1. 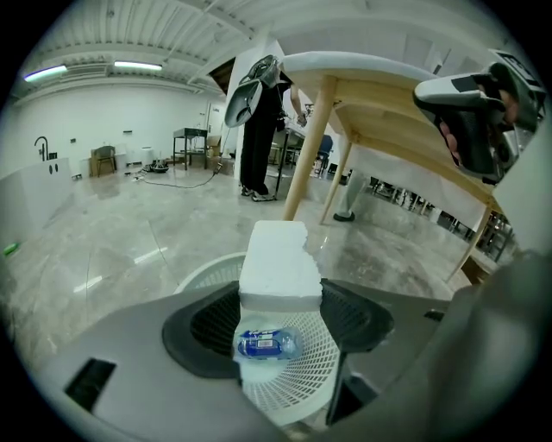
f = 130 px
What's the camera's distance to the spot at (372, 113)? Around 378 mm.
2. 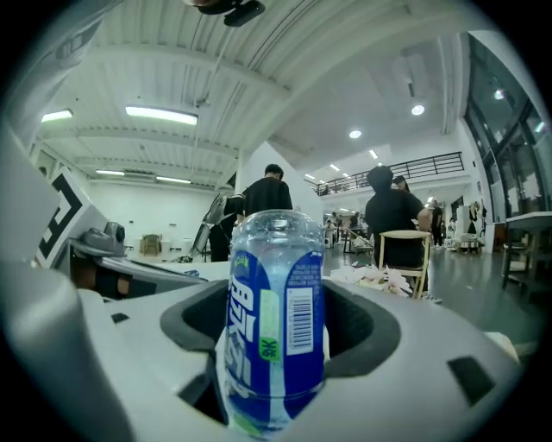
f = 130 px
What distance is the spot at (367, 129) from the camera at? Around 4519 mm.
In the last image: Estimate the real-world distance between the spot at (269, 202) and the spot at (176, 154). Around 3407 mm.
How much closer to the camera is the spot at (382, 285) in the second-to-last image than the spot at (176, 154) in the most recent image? 2247 mm.
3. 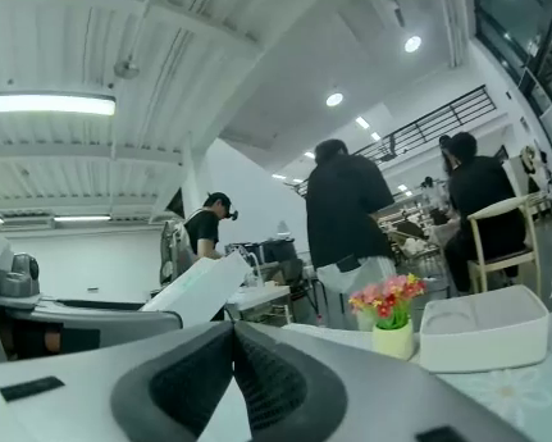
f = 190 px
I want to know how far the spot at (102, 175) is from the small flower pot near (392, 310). Around 3734 mm.
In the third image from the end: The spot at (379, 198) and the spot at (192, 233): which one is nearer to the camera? The spot at (192, 233).
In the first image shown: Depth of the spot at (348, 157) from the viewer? Around 761 mm.
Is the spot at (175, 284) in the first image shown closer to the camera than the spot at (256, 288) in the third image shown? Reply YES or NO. YES.
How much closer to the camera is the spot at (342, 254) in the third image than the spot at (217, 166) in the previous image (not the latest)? 2906 mm.
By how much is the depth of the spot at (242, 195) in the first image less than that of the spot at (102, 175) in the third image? 968 mm.
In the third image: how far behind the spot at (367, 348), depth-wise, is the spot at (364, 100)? Around 5616 mm.
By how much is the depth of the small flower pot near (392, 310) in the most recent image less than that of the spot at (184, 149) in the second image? 2241 mm.
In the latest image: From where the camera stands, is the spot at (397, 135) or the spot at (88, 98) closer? The spot at (88, 98).
